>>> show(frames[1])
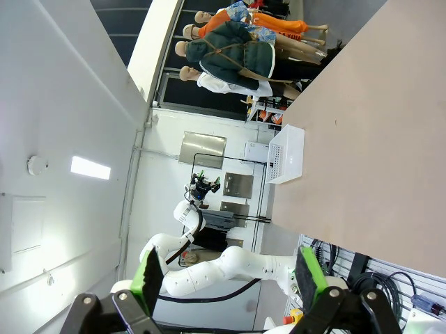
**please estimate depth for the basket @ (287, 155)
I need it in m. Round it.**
0.9 metres

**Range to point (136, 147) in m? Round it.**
3.9 metres

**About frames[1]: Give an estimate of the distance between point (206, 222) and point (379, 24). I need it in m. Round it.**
3.7 metres

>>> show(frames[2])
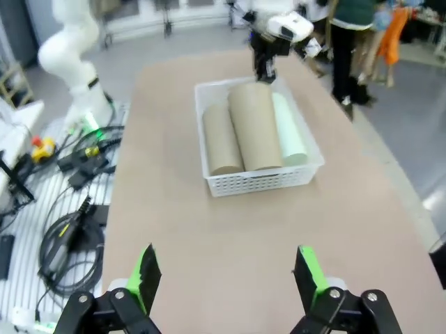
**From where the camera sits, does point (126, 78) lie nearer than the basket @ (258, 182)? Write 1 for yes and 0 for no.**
0

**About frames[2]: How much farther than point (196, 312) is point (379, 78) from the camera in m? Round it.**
2.1 metres

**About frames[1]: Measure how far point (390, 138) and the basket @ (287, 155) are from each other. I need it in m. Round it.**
0.5 metres

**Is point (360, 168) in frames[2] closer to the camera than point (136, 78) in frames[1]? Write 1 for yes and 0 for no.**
1

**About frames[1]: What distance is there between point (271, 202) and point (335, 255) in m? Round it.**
3.3 metres

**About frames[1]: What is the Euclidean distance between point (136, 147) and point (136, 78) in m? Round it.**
1.2 metres

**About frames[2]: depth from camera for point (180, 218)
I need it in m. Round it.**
0.4 metres

